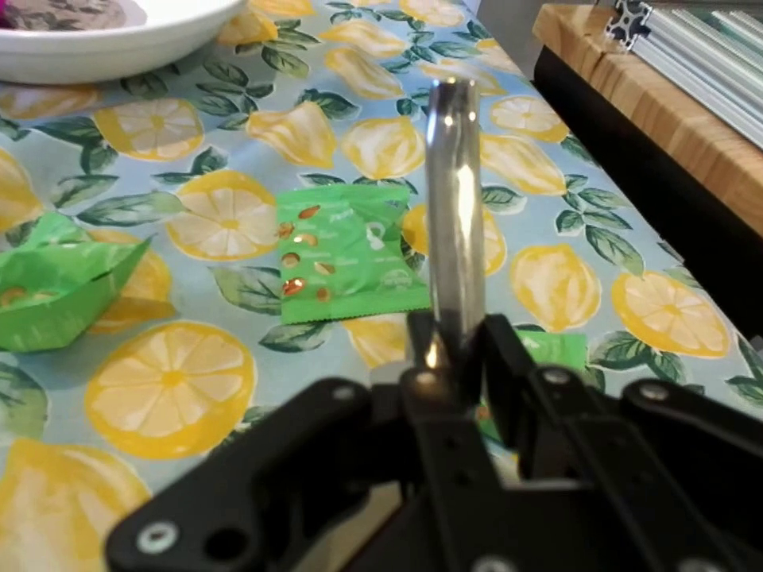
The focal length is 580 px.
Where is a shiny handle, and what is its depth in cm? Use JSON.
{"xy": [453, 128], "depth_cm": 16.0}
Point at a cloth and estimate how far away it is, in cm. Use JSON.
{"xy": [12, 447], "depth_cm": 25.1}
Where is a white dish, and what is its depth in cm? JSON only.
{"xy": [83, 56], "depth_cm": 37.1}
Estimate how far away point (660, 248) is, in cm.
43.9
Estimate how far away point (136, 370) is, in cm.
28.7
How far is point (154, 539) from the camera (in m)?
0.083
